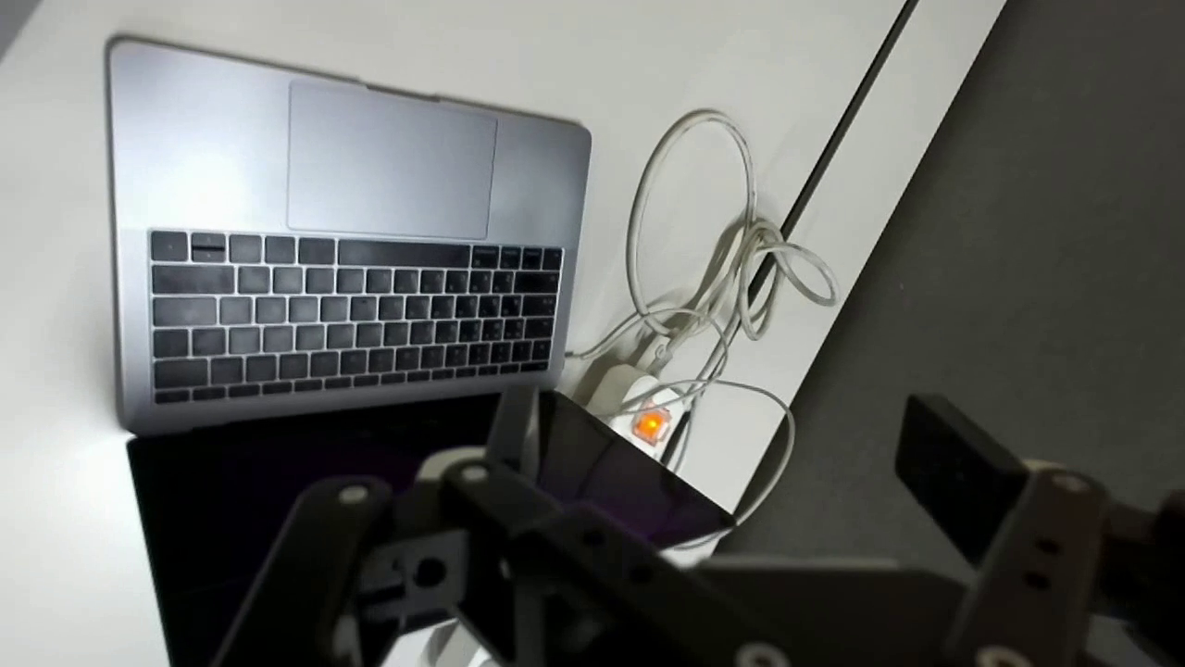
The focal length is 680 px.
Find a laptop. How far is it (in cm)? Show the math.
Position in the image: (347, 214)
Opposite edges: (115, 237), (580, 220)
Size in the image = sqrt((580 - 115)**2 + (237 - 220)**2) = 465 px
Real size ~ 30.4 cm
Distance from the camera = focal length * real size / size in the image = 680 * 30.4 / 465 = 44.5 cm
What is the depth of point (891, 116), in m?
0.772
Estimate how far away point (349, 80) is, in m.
0.416
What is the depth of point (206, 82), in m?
0.367
